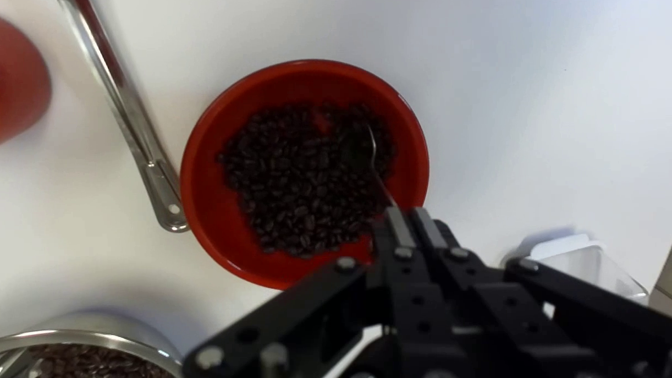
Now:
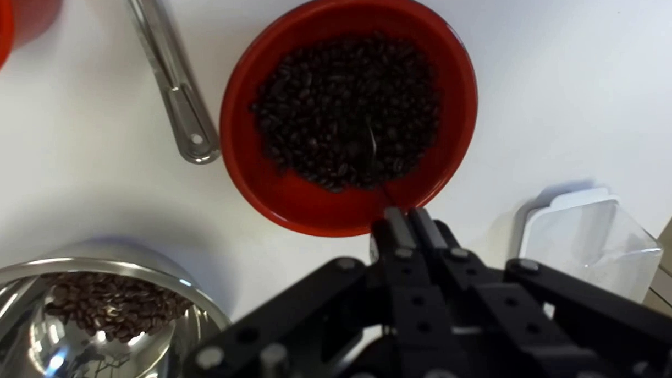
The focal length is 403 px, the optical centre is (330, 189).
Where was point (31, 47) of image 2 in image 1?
[22, 137]
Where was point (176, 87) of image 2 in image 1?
[152, 163]
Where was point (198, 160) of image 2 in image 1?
[175, 228]
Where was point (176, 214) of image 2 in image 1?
[158, 282]
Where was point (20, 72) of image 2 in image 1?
[11, 160]
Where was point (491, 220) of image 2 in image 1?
hidden
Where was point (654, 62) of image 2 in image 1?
[610, 111]
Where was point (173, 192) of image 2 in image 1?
[154, 261]
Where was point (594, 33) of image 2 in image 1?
[545, 90]
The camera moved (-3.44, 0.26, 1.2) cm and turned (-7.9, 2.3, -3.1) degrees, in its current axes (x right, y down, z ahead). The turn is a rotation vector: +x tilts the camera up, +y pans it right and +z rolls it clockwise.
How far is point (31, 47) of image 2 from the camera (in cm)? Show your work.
In image 1: (22, 137)
Lens distortion: small
With the camera's turn undone = (22, 137) rotated by (7.9, -2.3, 3.1) degrees = (-10, 58)
Parallax in x = -10 − 31 = -41 px
Pixels from centre = -10 − 330 = -340 px
Depth = (focal length × move right − pixels from centre × move ahead) / parallax = (403 × (-3.44) − (-340) × 1.2) / (-41) = (-1386.32 − (-408)) / (-41) = -978.32 / (-41) = 23.9 cm
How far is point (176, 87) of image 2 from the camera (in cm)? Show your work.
In image 1: (152, 163)
Lens distortion: small
With the camera's turn undone = (152, 163) rotated by (7.9, -2.3, 3.1) degrees = (132, 95)
Parallax in x = 132 − 176 = -44 px
Pixels from centre = 132 − 330 = -198 px
Depth = (focal length × move right − pixels from centre × move ahead) / parallax = (403 × (-3.44) − (-198) × 1.2) / (-44) = (-1386.32 − (-237.6)) / (-44) = -1148.72 / (-44) = 26.1 cm
